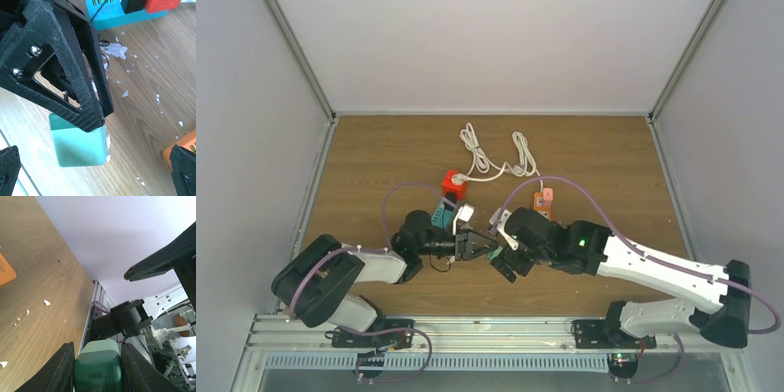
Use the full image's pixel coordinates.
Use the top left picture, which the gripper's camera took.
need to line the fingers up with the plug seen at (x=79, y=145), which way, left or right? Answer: Left, no doubt.
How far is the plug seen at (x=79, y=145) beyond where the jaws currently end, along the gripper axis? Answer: 2.4 cm.
